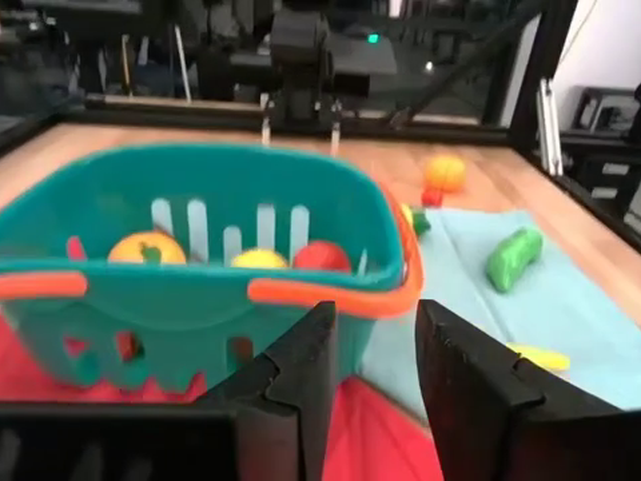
Q1. Which vertical edge of the frame is not the closest one to the yellow toy lemon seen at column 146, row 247, left or right?
A1. right

Q2. To push the blue cloth seen at column 556, row 314 off the farther of the photo's left and right edges, which side of it do I poke, left or right?
A2. right

